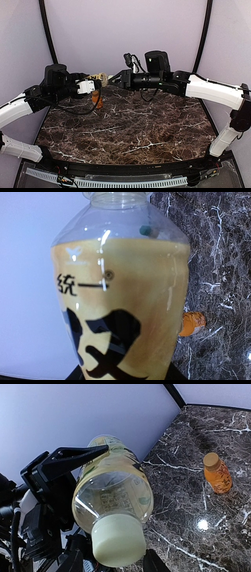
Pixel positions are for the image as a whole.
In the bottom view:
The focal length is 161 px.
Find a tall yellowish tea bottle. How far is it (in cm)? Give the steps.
Location: (113, 484)
Opposite edges: (73, 495), (153, 508)
Size in pixels = sqrt((153 - 73)^2 + (508 - 495)^2) = 81 px
True size: about 6.2 cm
Depth = focal length * true size / size in pixels = 161 * 6.2 / 81 = 12.3 cm
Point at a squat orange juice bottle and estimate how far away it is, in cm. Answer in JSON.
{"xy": [217, 475], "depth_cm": 31.4}
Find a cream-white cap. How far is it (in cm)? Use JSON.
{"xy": [119, 540], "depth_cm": 8.1}
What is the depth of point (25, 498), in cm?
15.6
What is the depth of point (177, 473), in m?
0.512
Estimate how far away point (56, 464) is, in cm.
16.6
